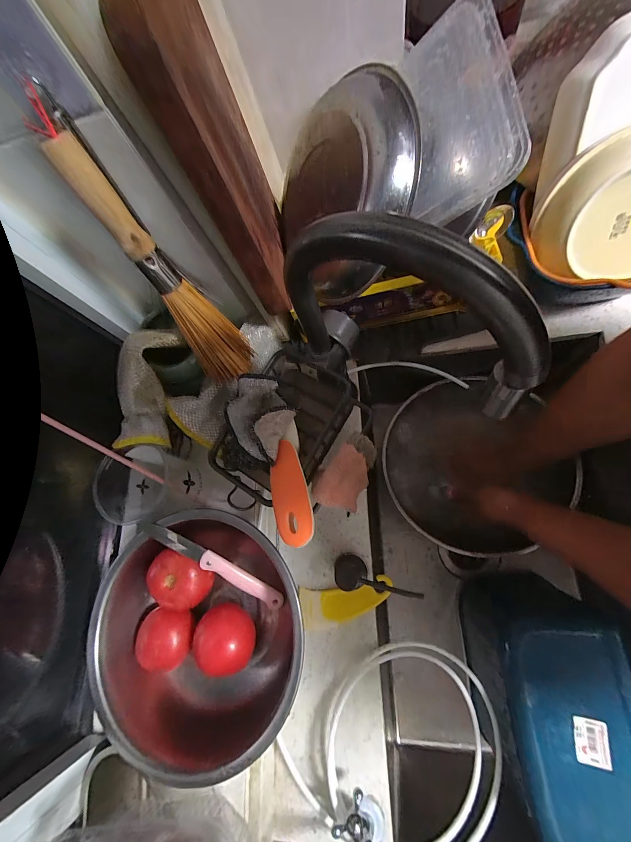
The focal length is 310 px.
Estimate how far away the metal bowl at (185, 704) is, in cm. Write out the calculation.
Edge pixels: (196, 508), (194, 788)
Actual size parallel to the image plane ≈ 33.4 cm
Size in pixels = √((196 − 194)² + (788 − 508)²) = 280 px
Depth = focal length × actual size / size in pixels = 310 × 33.4 / 280 = 37.0 cm
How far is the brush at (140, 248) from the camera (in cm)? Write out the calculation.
Edge pixels: (23, 86), (240, 377)
Actual size parallel to the image plane ≈ 36.1 cm
Size in pixels = √((240 − 23)² + (377 − 86)²) = 363 px
Depth = focal length × actual size / size in pixels = 310 × 36.1 / 363 = 30.8 cm
